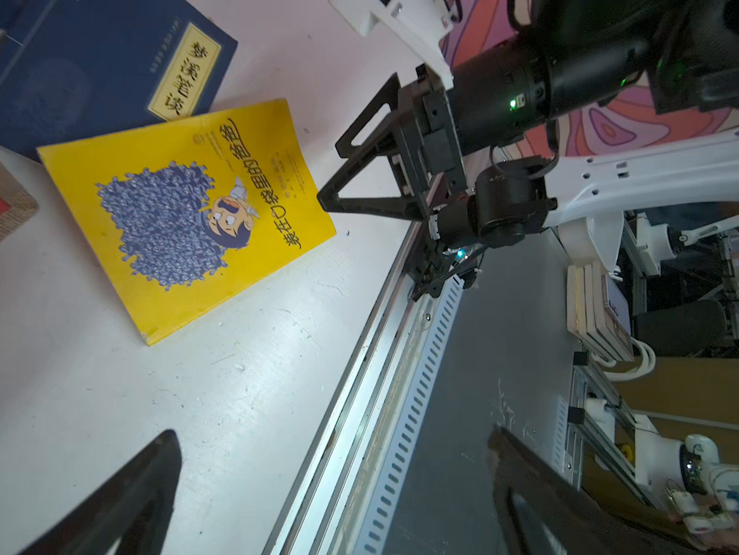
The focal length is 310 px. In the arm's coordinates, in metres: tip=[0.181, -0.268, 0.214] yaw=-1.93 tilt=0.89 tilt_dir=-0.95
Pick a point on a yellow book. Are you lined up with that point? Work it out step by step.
Yellow book: pixel (192, 195)
Spot straight below the gripper: (195, 388)
Offset right in the image ≈ -0.021 m
Offset up in the image ≈ 0.146 m
Image right, in the arm's axes = (cos(yaw), sin(yaw)) = (cos(-1.93), sin(-1.93)) = (-0.352, -0.936)
Image up, in the arm's axes = (-sin(yaw), cos(yaw)) = (0.936, -0.352)
Move = offset right × image right + offset up × image up = -0.021 × (-0.352, -0.936) + 0.146 × (0.936, -0.352) = (0.144, -0.032) m
New position = tip + move = (0.181, -0.268) + (0.144, -0.032) = (0.325, -0.300) m
Length of the move = √(0.144² + (-0.032)²) = 0.148 m
Lined up (within 0.02 m)? 0.148 ≥ 0.02, so no
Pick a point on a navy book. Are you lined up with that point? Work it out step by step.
Navy book: pixel (96, 66)
Spot straight below the gripper: (195, 388)
Offset right in the image ≈ -0.097 m
Offset up in the image ≈ 0.234 m
Image right, in the arm's axes = (cos(yaw), sin(yaw)) = (cos(-1.93), sin(-1.93)) = (-0.352, -0.936)
Image up, in the arm's axes = (-sin(yaw), cos(yaw)) = (0.936, -0.352)
Move = offset right × image right + offset up × image up = -0.097 × (-0.352, -0.936) + 0.234 × (0.936, -0.352) = (0.253, 0.008) m
New position = tip + move = (0.181, -0.268) + (0.253, 0.008) = (0.434, -0.260) m
Length of the move = √(0.253² + 0.008²) = 0.253 m
Lined up (within 0.02 m)? 0.253 ≥ 0.02, so no
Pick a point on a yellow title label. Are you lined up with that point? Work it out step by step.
Yellow title label: pixel (179, 89)
Spot straight below the gripper: (195, 388)
Offset right in the image ≈ -0.038 m
Offset up in the image ≈ 0.241 m
Image right, in the arm's axes = (cos(yaw), sin(yaw)) = (cos(-1.93), sin(-1.93)) = (-0.352, -0.936)
Image up, in the arm's axes = (-sin(yaw), cos(yaw)) = (0.936, -0.352)
Move = offset right × image right + offset up × image up = -0.038 × (-0.352, -0.936) + 0.241 × (0.936, -0.352) = (0.239, -0.049) m
New position = tip + move = (0.181, -0.268) + (0.239, -0.049) = (0.420, -0.317) m
Length of the move = √(0.239² + (-0.049)²) = 0.244 m
Lined up (within 0.02 m)? 0.244 ≥ 0.02, so no
